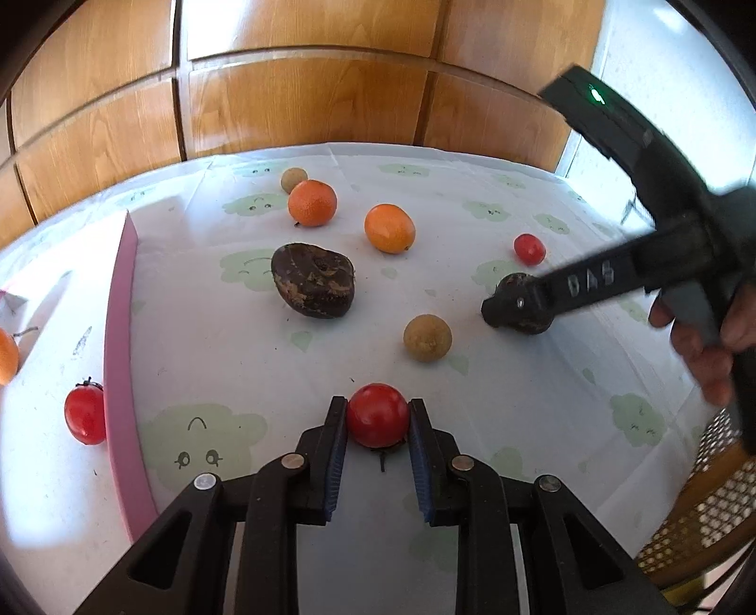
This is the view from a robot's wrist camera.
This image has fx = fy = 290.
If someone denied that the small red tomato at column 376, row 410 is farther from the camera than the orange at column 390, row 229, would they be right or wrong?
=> Right
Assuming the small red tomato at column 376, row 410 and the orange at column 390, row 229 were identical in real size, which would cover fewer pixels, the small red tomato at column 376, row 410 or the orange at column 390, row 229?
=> The orange
